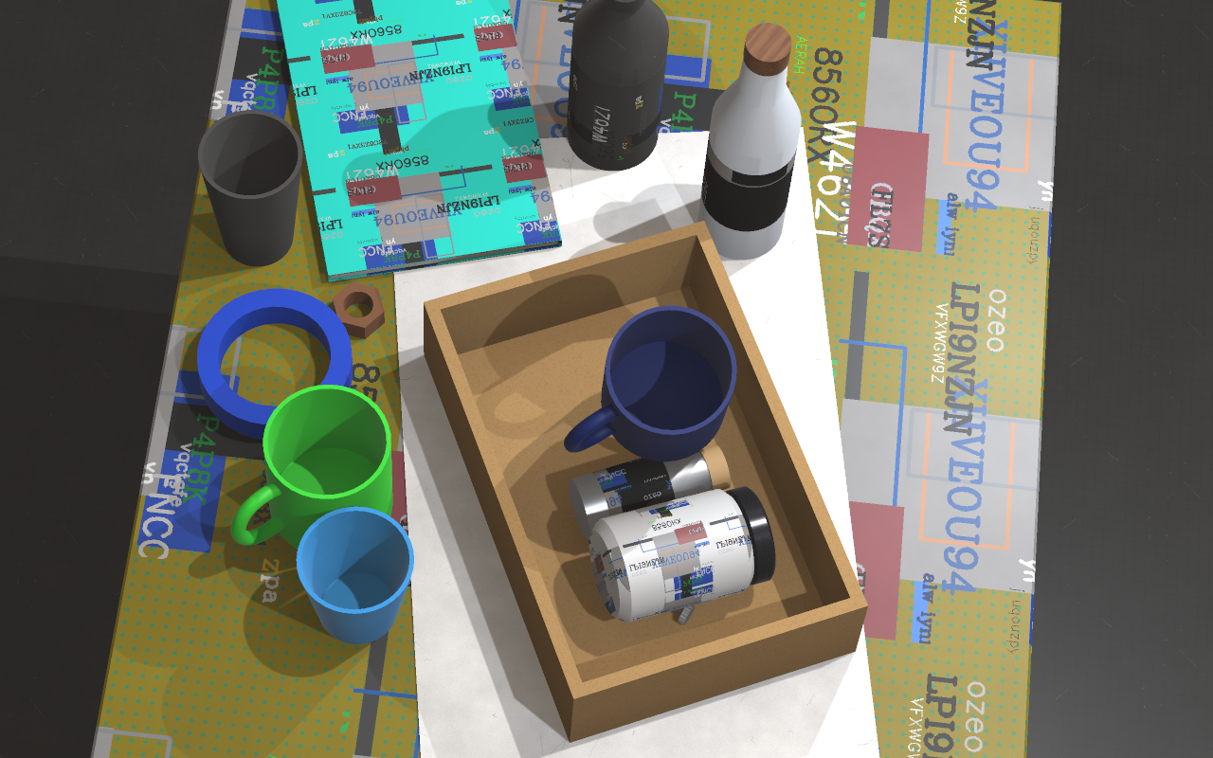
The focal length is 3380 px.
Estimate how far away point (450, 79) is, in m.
2.411
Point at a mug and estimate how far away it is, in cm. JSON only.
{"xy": [662, 386], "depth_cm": 224.4}
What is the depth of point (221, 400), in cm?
227.1
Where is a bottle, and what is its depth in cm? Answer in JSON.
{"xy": [751, 150], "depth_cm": 223.8}
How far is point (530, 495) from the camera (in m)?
2.270
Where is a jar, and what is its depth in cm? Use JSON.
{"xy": [681, 552], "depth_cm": 217.2}
